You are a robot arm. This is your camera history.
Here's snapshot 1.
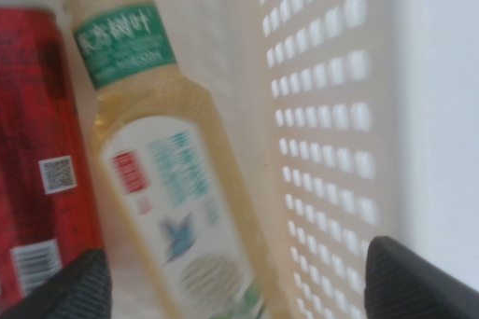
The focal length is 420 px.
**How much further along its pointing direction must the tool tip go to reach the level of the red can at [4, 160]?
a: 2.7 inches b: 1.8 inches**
a

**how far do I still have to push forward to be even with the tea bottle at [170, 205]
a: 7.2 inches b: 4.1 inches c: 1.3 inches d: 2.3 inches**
d

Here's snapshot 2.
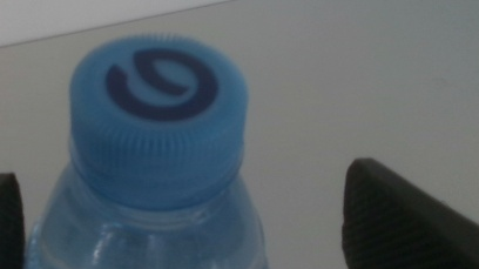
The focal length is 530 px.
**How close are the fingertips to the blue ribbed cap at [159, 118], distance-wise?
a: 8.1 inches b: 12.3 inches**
a

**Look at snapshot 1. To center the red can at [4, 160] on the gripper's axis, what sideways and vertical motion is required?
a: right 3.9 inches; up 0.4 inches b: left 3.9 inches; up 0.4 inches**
b

